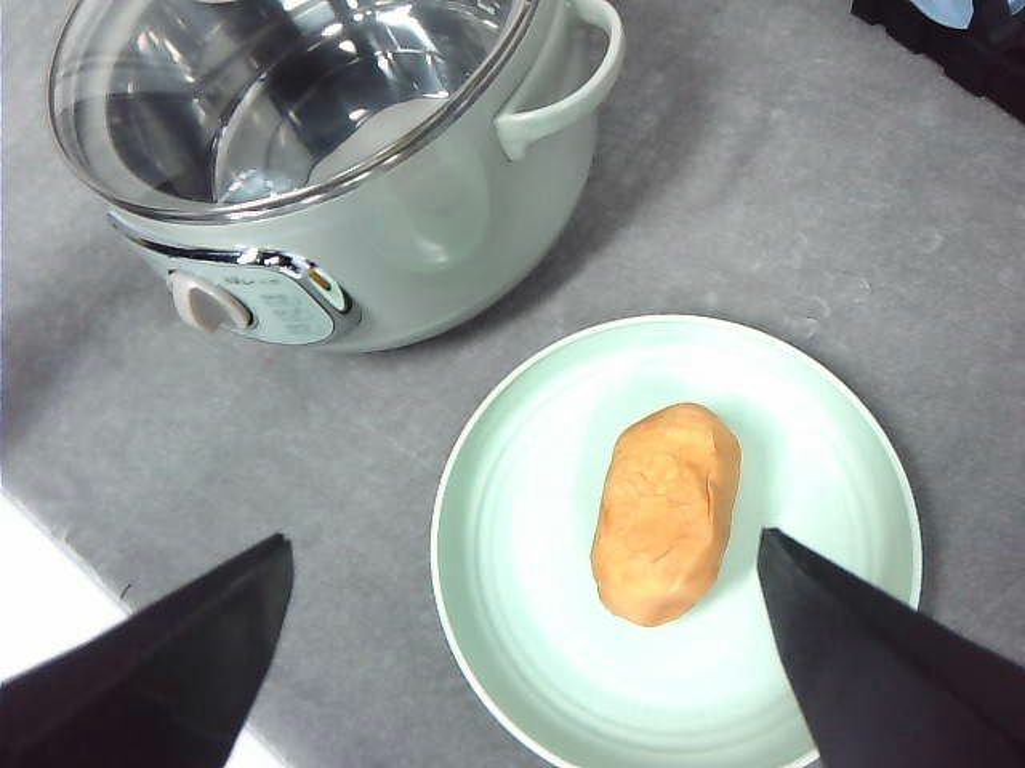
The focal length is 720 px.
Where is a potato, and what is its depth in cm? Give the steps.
Location: (675, 471)
Edges: (645, 624), (686, 404)
Span in pixels = sqrt((686 - 645)^2 + (624 - 404)^2) = 224 px
Actual span: about 8.7 cm
Depth = focal length * actual span / span in pixels = 720 * 8.7 / 224 = 28.0 cm
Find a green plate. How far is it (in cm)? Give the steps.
Location: (596, 688)
Edges: (433, 541), (920, 541)
Span in pixels = 920 - 433 = 487 px
Actual span: about 19.8 cm
Depth = focal length * actual span / span in pixels = 720 * 19.8 / 487 = 29.3 cm
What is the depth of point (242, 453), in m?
0.40
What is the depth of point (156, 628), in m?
0.09
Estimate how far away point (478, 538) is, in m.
0.34
